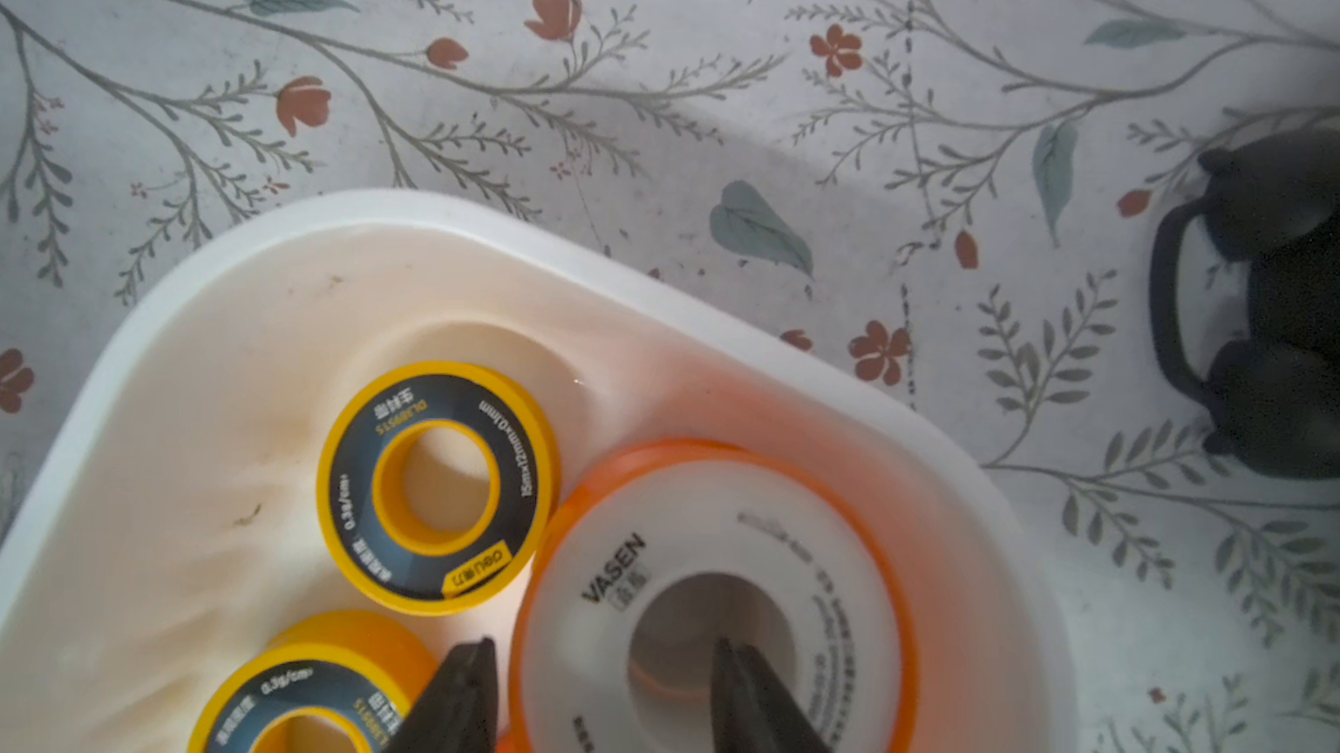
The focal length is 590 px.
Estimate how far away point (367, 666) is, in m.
0.134
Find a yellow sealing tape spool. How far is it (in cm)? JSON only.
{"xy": [425, 571], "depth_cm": 13.5}
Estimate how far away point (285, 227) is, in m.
0.095
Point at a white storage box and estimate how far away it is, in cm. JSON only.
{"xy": [164, 557], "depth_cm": 11.4}
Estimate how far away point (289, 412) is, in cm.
13.6
